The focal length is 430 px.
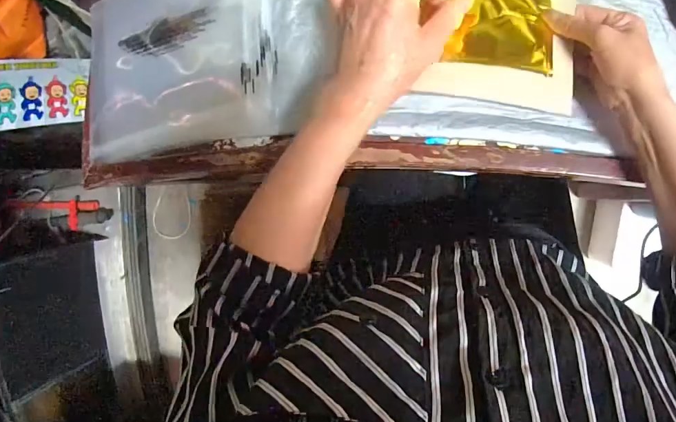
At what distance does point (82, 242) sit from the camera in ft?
3.72

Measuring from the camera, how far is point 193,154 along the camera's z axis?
0.41 metres

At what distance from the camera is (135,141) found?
1.373ft

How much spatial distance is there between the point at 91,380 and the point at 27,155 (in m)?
0.65

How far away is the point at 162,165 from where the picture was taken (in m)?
0.42

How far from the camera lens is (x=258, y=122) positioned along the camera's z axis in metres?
0.40

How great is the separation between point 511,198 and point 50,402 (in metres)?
1.03

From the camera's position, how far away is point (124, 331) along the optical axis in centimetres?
109.5

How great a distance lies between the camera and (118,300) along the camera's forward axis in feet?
3.56

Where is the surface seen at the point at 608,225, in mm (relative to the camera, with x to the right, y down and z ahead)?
(684, 13, 929)

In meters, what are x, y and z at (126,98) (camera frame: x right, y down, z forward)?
(-0.236, -0.132, 0.420)

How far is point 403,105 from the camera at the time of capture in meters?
0.38

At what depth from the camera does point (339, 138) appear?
309 mm

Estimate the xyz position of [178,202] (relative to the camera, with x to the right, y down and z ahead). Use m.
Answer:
(-0.460, -0.038, 1.168)
